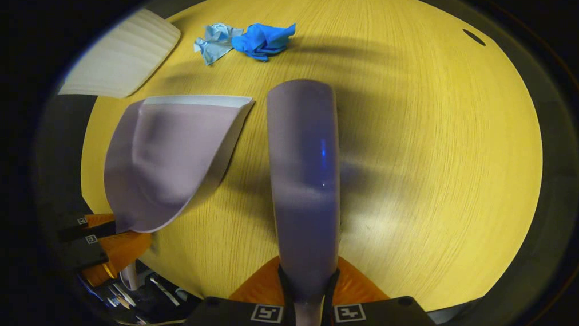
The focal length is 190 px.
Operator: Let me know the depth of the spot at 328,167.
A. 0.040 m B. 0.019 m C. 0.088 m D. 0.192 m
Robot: C. 0.088 m
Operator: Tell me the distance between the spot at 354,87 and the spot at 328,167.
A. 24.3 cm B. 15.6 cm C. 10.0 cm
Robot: C. 10.0 cm
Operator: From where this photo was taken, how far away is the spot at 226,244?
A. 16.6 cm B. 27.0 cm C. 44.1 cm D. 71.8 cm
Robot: A. 16.6 cm
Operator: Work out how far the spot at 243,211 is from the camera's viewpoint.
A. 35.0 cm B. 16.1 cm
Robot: B. 16.1 cm
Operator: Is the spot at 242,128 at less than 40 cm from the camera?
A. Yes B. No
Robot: A. Yes
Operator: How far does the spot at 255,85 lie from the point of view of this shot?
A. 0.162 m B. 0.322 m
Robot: A. 0.162 m
